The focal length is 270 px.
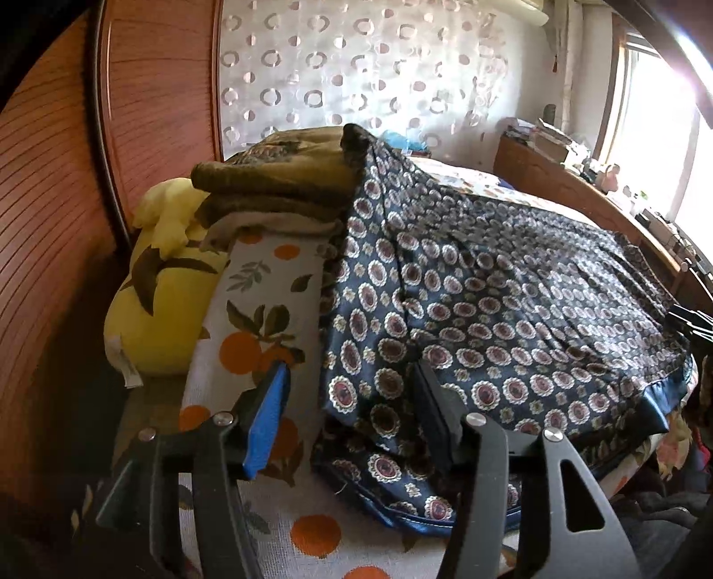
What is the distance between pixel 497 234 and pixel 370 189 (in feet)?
0.493

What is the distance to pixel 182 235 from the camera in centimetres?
32.7

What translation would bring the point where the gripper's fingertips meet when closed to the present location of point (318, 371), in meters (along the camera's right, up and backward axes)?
(-0.016, -0.002, -0.008)

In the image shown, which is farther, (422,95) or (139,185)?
(422,95)

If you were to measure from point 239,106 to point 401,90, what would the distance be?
3.943 feet

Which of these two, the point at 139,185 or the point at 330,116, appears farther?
the point at 330,116

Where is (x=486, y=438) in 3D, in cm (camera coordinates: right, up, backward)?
(3.9, -3.9, -6.3)

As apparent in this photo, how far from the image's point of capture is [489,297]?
0.171 meters

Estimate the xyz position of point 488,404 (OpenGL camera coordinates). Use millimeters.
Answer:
(67, -50, -113)

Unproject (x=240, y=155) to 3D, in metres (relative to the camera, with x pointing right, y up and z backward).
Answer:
(-0.133, 0.176, -0.284)

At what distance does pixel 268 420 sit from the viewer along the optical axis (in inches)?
3.38

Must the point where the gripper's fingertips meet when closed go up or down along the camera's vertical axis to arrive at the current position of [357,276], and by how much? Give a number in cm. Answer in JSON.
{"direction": "up", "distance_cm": 4.7}

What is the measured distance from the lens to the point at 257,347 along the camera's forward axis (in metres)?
0.145

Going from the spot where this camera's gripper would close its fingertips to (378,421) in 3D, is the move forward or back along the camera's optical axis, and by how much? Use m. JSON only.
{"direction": "back", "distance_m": 0.023}

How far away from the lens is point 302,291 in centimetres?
17.8

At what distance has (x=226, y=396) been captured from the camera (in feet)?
0.399

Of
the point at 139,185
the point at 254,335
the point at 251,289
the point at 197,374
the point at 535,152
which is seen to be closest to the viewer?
the point at 197,374

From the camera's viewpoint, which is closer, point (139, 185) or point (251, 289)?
point (251, 289)

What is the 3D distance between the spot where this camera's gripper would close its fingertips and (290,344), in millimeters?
39

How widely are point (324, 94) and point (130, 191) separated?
1661 millimetres

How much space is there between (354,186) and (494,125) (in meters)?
2.351

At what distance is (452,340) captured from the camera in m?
0.142

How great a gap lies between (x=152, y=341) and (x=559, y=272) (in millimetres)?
449

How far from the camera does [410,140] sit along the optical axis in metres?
1.838

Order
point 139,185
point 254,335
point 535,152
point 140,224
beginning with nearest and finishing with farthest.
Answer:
point 254,335
point 140,224
point 139,185
point 535,152

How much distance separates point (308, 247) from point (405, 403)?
0.144 m

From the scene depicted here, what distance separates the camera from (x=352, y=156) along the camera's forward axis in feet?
0.720
